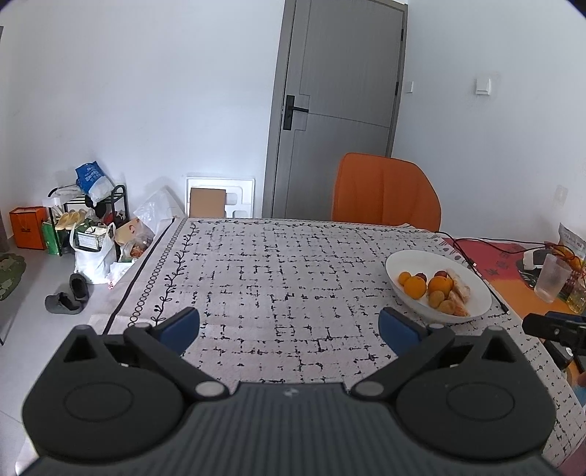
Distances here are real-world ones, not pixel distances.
Between point (445, 137) and point (94, 196), what's the distance? -> 2.13 m
Estimate the true distance between point (297, 25) and point (207, 162). -> 1.11 m
Depth-wise, which is further back, point (416, 182) or point (94, 196)? -> point (94, 196)
